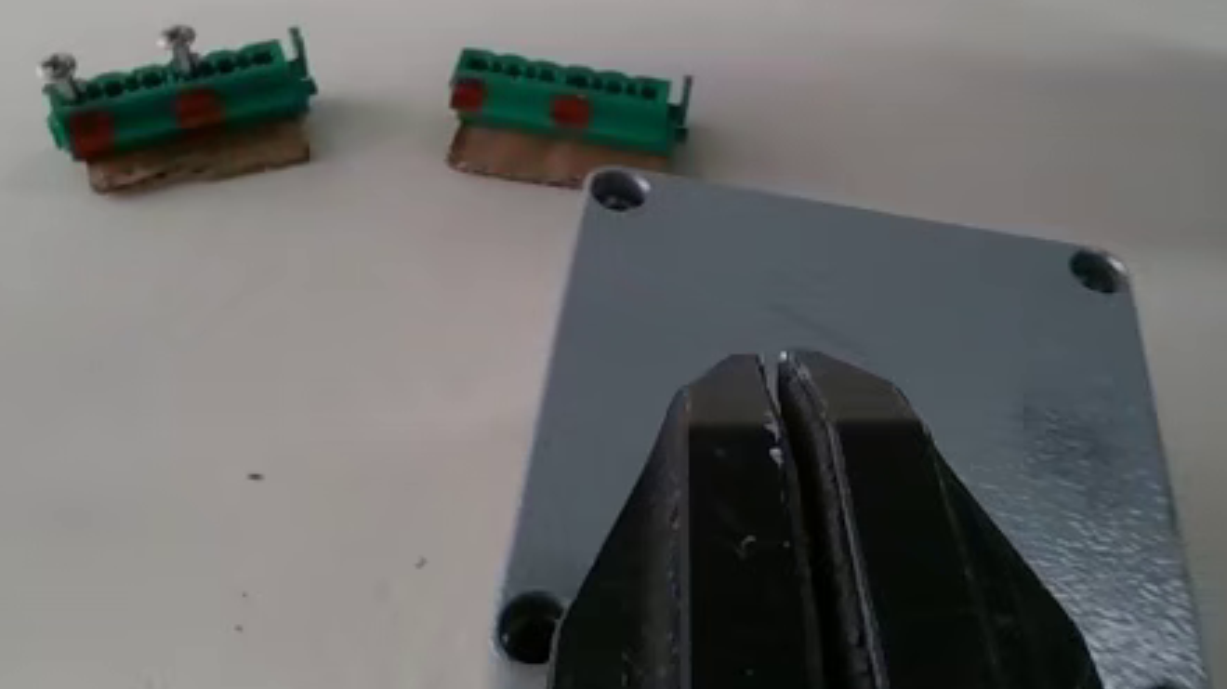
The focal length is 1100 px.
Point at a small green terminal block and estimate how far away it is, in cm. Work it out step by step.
Position in the image: (584, 104)
Opposite edges: (453, 85), (685, 119)
Span in the image = √((685 − 453)² + (119 − 85)²) = 234 px
True span ≈ 4.8 cm
Depth = focal length × true span / span in the image = 1100 × 4.8 / 234 = 22.6 cm
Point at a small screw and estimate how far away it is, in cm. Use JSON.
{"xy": [179, 34], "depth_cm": 20.9}
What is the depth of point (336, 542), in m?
0.178
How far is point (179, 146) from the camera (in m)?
0.221
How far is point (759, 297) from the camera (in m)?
0.146
